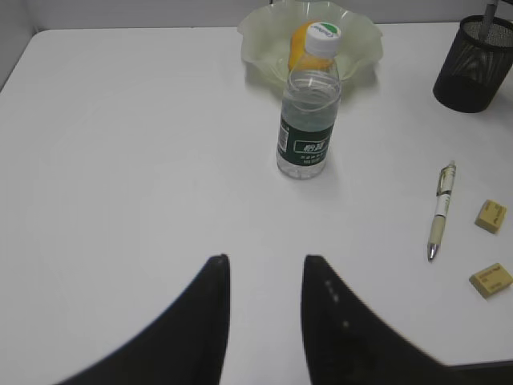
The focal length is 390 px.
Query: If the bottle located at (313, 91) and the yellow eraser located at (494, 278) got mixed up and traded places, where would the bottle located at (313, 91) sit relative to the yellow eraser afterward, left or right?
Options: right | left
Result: right
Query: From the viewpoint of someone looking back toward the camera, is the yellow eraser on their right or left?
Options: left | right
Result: left
